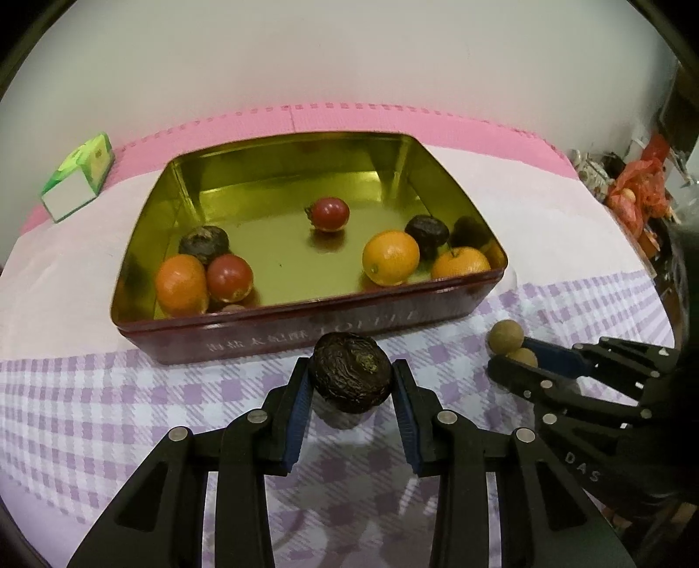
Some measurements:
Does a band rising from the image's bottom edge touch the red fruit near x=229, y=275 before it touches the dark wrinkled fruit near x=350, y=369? no
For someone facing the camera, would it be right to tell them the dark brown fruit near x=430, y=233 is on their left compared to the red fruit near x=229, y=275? yes
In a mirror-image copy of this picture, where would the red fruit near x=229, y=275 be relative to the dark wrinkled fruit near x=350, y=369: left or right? right
